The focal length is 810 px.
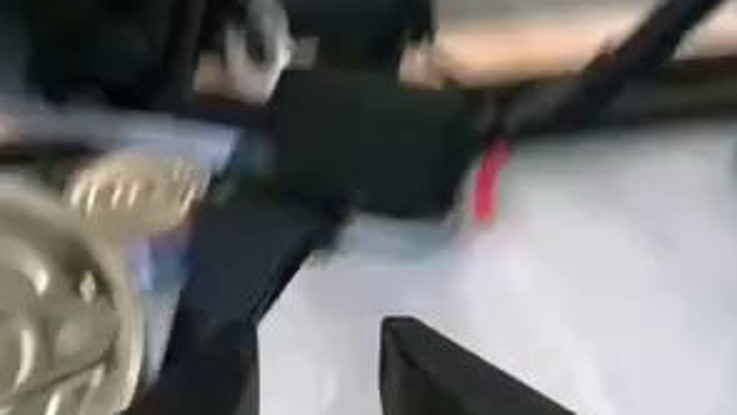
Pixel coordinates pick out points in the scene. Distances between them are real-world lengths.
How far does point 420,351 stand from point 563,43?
2.004 ft

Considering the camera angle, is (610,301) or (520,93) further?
(520,93)

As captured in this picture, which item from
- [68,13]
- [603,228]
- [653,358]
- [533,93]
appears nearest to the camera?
[68,13]

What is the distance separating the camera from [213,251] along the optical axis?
159 millimetres

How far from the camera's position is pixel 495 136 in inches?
21.90

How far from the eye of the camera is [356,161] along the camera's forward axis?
0.148m

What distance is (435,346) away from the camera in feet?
0.319

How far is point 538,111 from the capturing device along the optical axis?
561 mm

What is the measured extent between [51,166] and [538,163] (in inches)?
12.89

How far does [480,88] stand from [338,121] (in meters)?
0.458

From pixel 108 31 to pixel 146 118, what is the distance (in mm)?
21

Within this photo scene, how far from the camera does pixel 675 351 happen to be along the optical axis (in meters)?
0.429

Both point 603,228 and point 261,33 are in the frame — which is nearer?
point 603,228

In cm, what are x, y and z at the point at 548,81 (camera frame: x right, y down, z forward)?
(12.1, -8.7, 58.5)

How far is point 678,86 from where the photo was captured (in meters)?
0.601

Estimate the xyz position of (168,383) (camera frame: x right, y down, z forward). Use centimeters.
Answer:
(-2.1, 1.8, 8.1)

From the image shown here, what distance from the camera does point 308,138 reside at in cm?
14.9

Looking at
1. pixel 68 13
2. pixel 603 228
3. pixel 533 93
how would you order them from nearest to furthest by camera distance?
1. pixel 68 13
2. pixel 603 228
3. pixel 533 93

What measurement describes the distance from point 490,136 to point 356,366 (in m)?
0.208

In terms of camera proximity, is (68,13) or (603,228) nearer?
(68,13)

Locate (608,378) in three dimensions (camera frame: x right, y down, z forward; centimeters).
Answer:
(11.4, 8.3, 41.3)

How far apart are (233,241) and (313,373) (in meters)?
0.264

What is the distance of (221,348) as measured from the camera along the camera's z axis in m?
0.092
